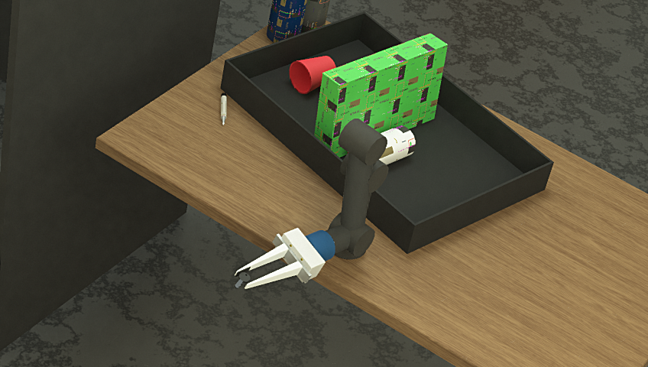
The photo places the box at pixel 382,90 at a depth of 3.6 meters.
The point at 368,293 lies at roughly 3.3 meters from the camera.
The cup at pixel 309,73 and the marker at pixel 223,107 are 0.2 meters apart.
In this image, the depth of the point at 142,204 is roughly 4.3 meters.
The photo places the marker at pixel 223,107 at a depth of 3.6 meters.
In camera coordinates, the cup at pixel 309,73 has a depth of 3.7 meters.
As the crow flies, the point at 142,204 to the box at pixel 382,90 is 1.0 meters.
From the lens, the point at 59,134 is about 3.8 meters away.
